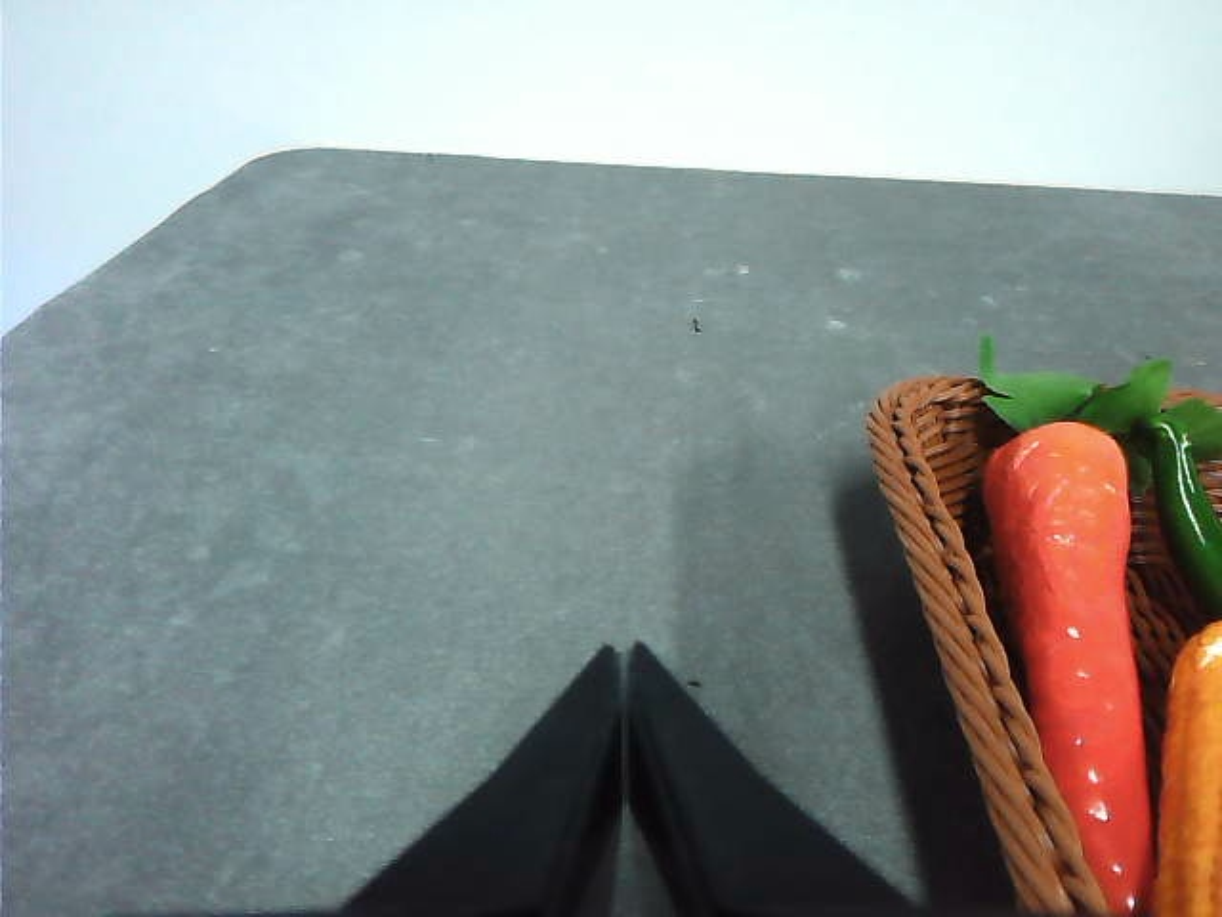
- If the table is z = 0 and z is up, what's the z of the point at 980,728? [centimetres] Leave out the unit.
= 6.6
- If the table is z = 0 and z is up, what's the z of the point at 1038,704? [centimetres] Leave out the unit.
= 3.5
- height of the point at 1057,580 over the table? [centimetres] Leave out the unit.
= 5.4
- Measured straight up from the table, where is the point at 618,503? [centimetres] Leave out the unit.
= 0.0
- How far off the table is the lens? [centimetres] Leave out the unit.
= 21.5
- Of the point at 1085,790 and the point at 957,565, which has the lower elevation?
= point at 1085,790
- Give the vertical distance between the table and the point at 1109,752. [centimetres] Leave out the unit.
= 3.9
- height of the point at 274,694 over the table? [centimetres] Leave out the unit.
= 0.0
